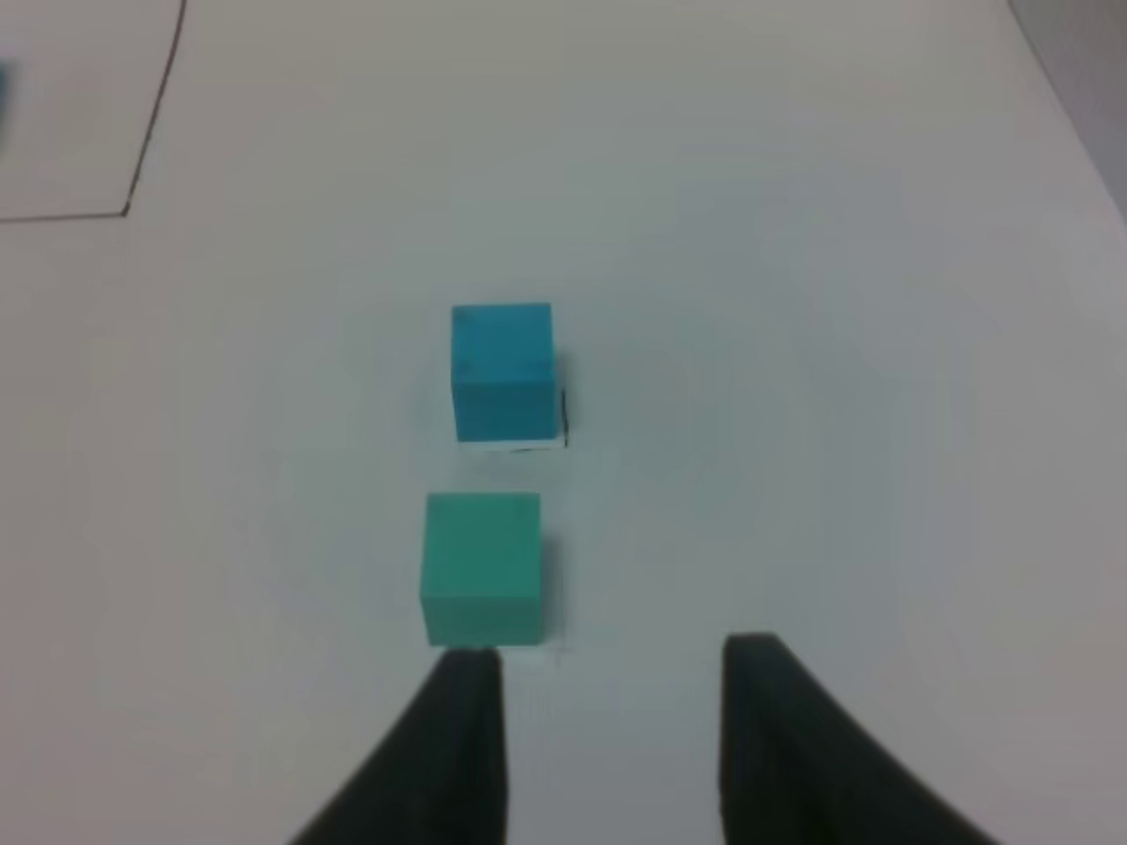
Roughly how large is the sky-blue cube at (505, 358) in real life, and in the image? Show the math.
Real span ≈ 5.6 cm
Edge pixels: (504, 306), (508, 443)
Span in the image = √((508 − 504)² + (443 − 306)²) = 137 px
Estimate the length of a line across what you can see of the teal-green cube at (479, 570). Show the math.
Real span ≈ 4.1 cm
Edge pixels: (421, 570), (543, 570)
Span in the image = 543 − 421 = 122 px
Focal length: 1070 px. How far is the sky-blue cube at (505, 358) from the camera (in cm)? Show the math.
Depth = focal length × real span ÷ span in the image = 1070 × 5.6 ÷ 137 = 43.7 cm
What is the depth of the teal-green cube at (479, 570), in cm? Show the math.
Depth = focal length × real span ÷ span in the image = 1070 × 4.1 ÷ 122 = 36.0 cm
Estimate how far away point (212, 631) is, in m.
0.39
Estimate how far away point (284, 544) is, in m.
0.41
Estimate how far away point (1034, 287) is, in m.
0.51
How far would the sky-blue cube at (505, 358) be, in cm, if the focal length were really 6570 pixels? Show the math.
Depth = focal length × real span ÷ span in the image = 6570 × 5.6 ÷ 137 = 268.6 cm
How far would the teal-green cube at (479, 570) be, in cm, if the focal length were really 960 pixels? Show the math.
Depth = focal length × real span ÷ span in the image = 960 × 4.1 ÷ 122 = 32.3 cm
